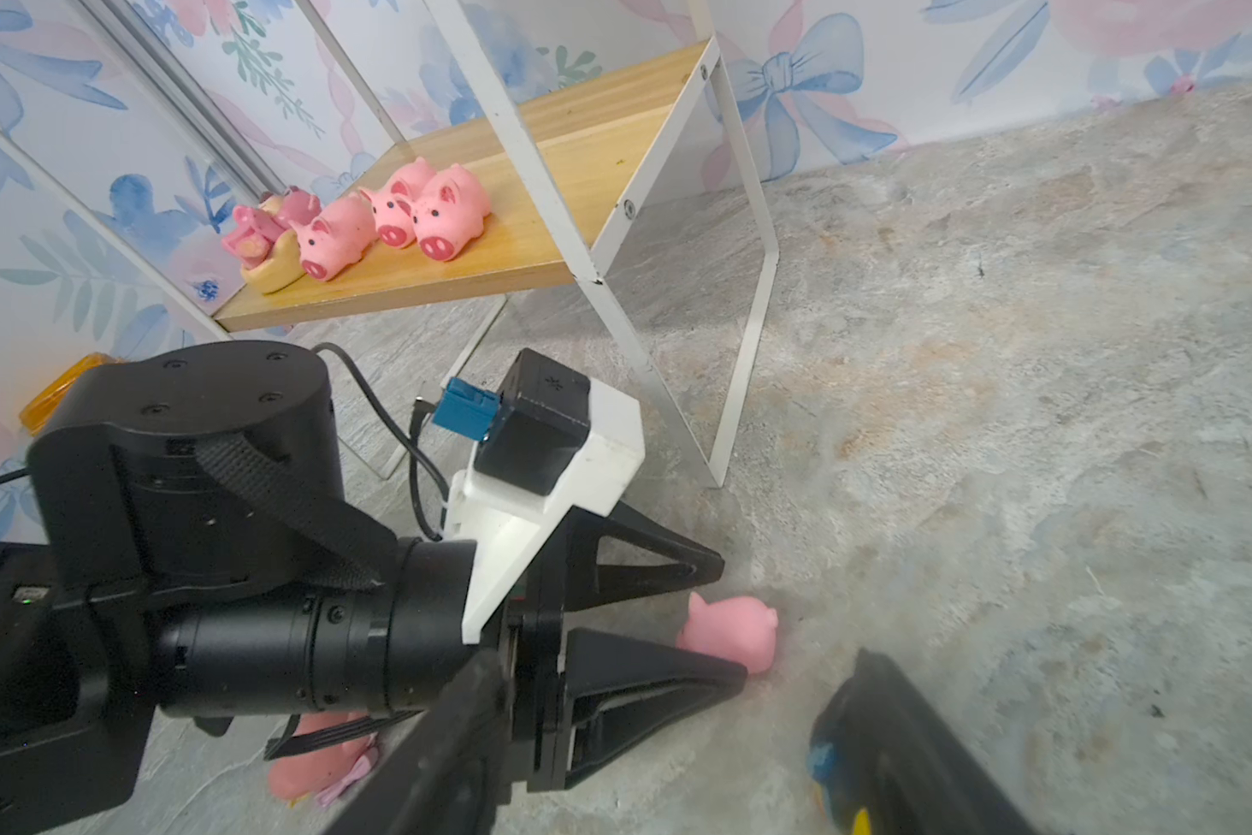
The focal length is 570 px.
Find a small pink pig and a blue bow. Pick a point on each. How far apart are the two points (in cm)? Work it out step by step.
Small pink pig: at (731, 629), depth: about 24.5 cm
Blue bow: at (822, 66), depth: about 49.4 cm
Difference across the image: about 35.5 cm
Depth difference = 49.4 - 24.5 = 24.9 cm
Straight-line distance = sqrt(difference across the image^2 + depth difference^2) = sqrt(35.5^2 + 24.9^2) = 43.4 cm
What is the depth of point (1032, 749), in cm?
20.5
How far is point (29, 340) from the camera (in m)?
0.574
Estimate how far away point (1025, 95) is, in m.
0.465
